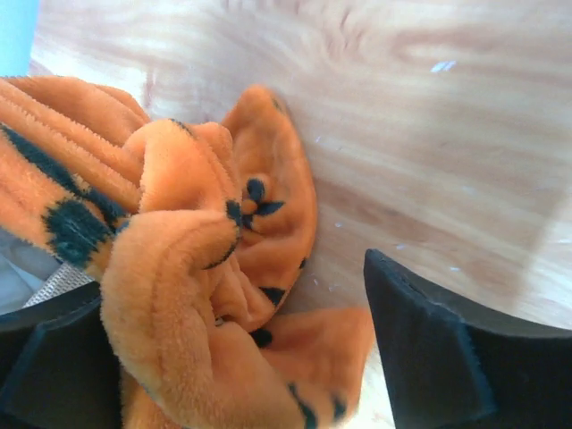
<question>Is the spot at column 91, row 37 nearer the camera than the pillowcase at column 169, row 259 is?
A: No
B: Yes</question>
<answer>A: No</answer>
<question>Can you see whether the spot at column 445, row 265 or the spot at column 243, row 141 is farther from the camera?
A: the spot at column 445, row 265
B: the spot at column 243, row 141</question>
<answer>B: the spot at column 243, row 141</answer>
<question>Find the distance between the spot at column 28, row 367 and the camera.
A: 138 mm
B: 14 mm
C: 30 mm
D: 64 mm</question>
<answer>D: 64 mm</answer>
<question>Calculate the distance from the spot at column 91, row 37 to the pillowcase at column 169, row 259.
A: 431 mm
B: 133 mm
C: 74 mm
D: 240 mm</question>
<answer>A: 431 mm</answer>
<question>Please estimate how far the spot at column 28, row 367 lies from the spot at column 445, row 265.
A: 177 mm
B: 1684 mm
C: 375 mm
D: 794 mm</question>
<answer>A: 177 mm</answer>
<question>What's farther from the viewpoint: the spot at column 416, row 380 or the spot at column 489, row 113?
A: the spot at column 416, row 380
B: the spot at column 489, row 113</question>
<answer>B: the spot at column 489, row 113</answer>
<question>Can you tell if the spot at column 377, row 395 is more than 480 mm away from the camera?
A: No
B: Yes</question>
<answer>A: No</answer>
<question>How far is the spot at column 243, row 141 located from the spot at column 377, row 395?
A: 364 mm
B: 182 mm</question>
<answer>B: 182 mm</answer>
